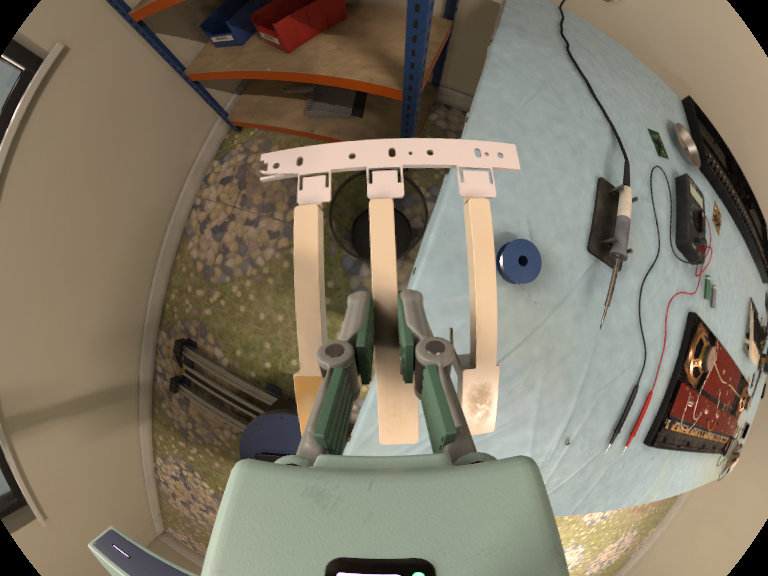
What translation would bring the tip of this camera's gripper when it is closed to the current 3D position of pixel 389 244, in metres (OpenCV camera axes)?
(0.002, -0.042, 0.004)

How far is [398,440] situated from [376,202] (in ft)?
0.44

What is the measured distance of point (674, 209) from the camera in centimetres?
27.0

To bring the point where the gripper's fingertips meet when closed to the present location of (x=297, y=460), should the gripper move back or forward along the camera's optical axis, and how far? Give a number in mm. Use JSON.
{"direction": "back", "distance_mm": 75}

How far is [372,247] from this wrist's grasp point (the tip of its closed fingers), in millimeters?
41

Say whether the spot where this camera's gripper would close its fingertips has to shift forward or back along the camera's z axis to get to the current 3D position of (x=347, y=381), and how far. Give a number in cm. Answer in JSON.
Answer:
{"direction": "back", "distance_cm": 3.8}

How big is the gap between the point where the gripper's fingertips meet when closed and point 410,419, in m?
0.06

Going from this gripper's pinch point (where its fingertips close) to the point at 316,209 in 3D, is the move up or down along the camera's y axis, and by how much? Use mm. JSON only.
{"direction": "up", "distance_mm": 62}

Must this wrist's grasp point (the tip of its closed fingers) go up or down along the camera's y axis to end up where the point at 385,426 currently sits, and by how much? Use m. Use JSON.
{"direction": "down", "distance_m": 0.058}

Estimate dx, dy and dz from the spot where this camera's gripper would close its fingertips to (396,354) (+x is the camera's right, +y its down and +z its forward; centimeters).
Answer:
(0.5, 1.6, 0.3)

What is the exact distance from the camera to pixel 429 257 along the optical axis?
280 mm

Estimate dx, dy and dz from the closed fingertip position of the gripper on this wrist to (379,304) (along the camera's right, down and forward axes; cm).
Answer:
(-0.3, -1.1, 0.3)

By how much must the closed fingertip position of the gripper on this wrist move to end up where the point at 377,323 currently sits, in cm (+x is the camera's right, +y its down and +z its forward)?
(-0.4, -0.1, 0.3)

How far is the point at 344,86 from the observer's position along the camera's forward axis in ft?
1.82

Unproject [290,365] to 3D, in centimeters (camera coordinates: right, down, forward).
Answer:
(-35.9, 29.7, 96.5)

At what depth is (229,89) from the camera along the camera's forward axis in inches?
33.64

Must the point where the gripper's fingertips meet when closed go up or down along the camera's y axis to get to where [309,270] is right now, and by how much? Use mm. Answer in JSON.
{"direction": "up", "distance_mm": 28}

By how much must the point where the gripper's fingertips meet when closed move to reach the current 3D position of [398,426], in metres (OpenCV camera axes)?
(0.007, 0.058, 0.002)
